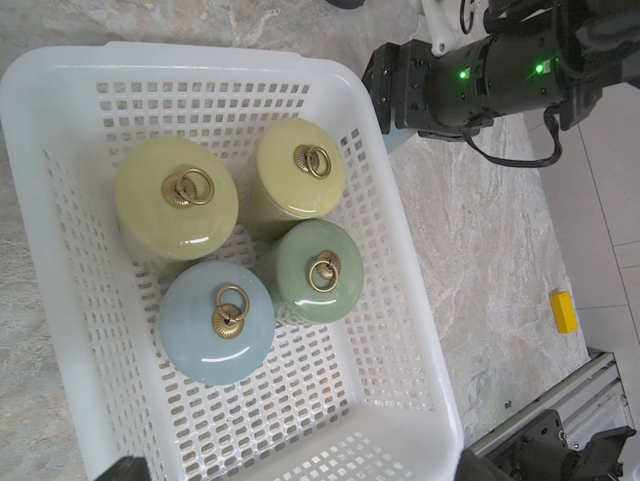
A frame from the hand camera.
Centering the tool tip on the basket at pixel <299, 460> calls for a sideways translation of 0.007 m left.
The remaining forward travel before the fingers are even with the grey-blue tea canister at pixel <216, 316> is 0.120 m.
With respect to the gripper tips, the lateral displacement of the green canister at pixel <309, 270> is 0.002 m right.
The off-center distance of the grey-blue tea canister at pixel <216, 316> from the gripper centerline is 0.059 m left.
Counting only the direction the gripper points, the green canister at pixel <309, 270> is ahead of the jaw tips by 0.168 m.
Seen from the camera, the basket lies at a depth of 0.306 m.
